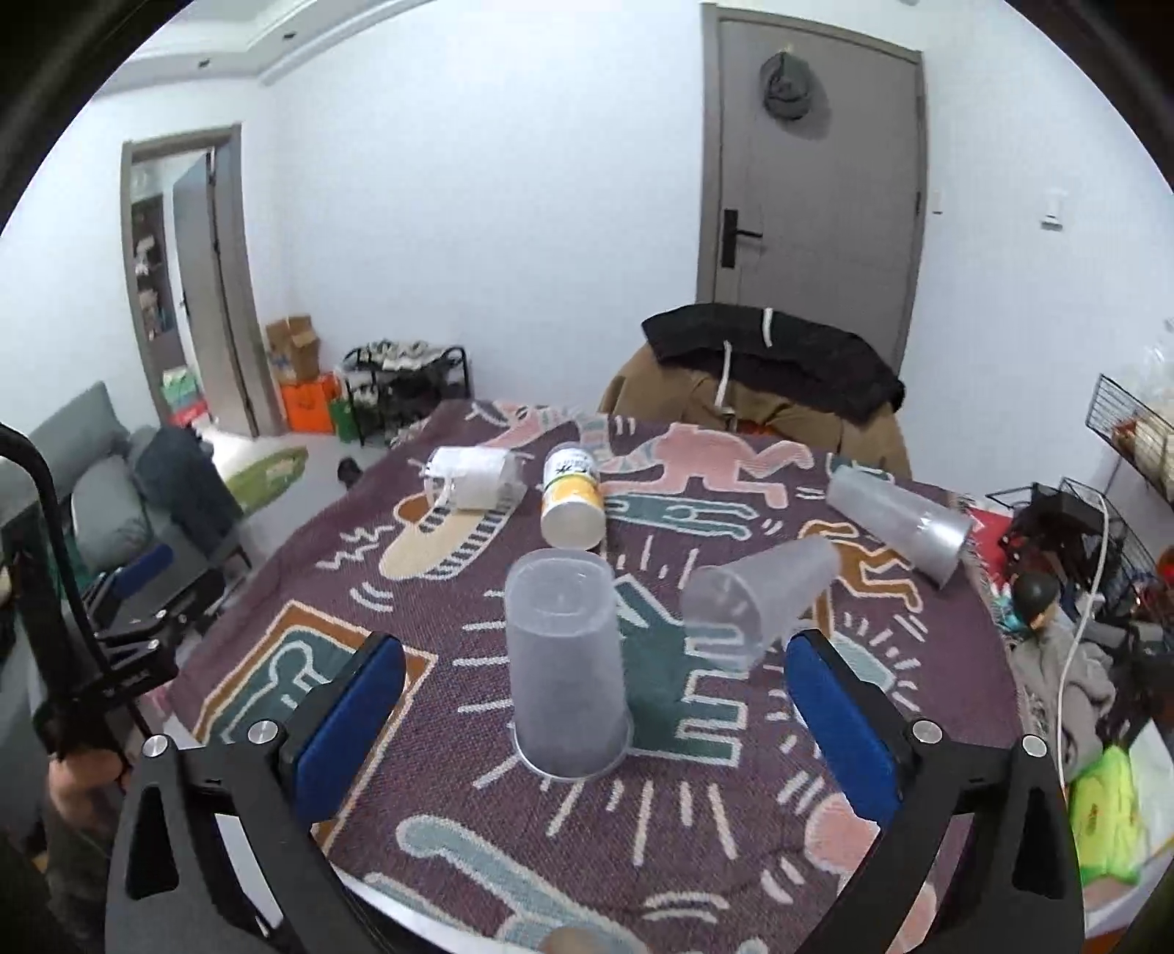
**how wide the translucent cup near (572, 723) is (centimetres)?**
5.9 cm

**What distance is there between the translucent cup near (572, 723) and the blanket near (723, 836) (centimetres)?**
13.3 cm

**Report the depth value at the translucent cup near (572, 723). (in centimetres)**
23.5 cm

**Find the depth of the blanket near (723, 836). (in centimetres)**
22.8 cm

